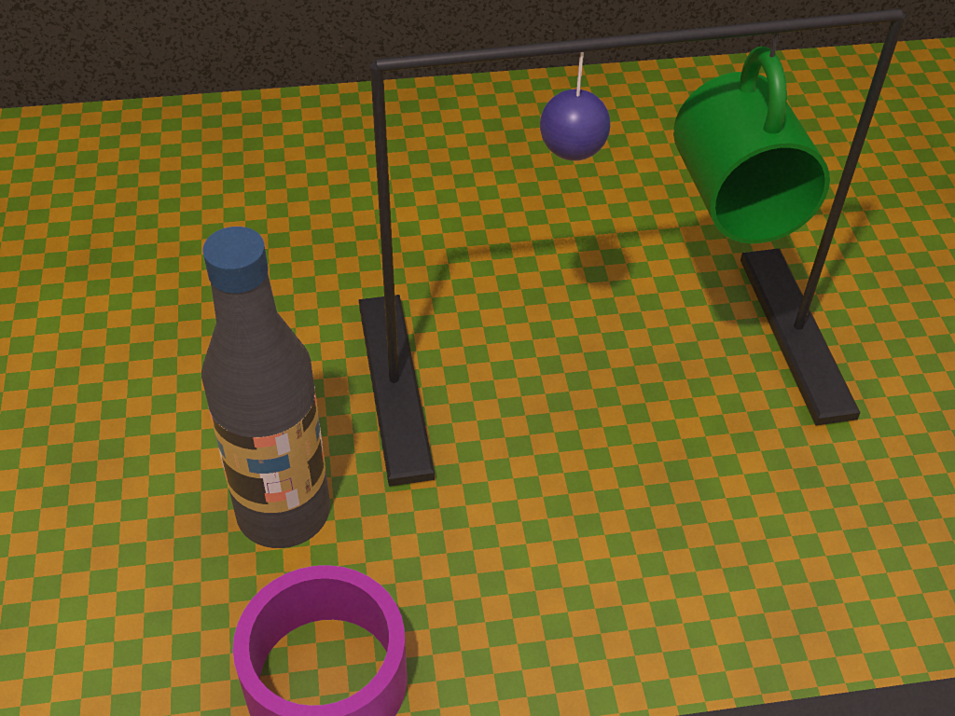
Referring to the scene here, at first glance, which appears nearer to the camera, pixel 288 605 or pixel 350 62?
pixel 288 605

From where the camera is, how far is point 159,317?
88.0 centimetres

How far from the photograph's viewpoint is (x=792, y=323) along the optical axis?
87.0 cm

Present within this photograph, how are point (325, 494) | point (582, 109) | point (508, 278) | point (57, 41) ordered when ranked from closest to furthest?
point (582, 109)
point (325, 494)
point (508, 278)
point (57, 41)

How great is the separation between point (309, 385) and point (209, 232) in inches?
12.25

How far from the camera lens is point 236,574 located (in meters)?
0.743

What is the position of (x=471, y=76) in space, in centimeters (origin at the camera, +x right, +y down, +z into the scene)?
(-0.5, -24.7, 107.0)

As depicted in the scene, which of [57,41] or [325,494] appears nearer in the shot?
[325,494]

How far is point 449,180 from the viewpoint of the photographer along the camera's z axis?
0.981 metres

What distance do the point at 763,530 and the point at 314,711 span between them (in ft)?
1.007

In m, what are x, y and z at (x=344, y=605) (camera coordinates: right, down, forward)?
(-0.077, 0.144, 0.709)

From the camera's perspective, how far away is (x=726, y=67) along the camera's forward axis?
1.085 meters

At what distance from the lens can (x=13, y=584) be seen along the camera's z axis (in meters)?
0.737

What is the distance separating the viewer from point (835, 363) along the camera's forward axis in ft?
2.777

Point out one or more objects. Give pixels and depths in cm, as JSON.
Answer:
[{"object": "mug", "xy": [740, 132], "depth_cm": 69.5}]

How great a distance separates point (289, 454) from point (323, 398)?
0.484 ft

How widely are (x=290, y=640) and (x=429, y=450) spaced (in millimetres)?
153

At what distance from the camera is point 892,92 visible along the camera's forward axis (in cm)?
106.6
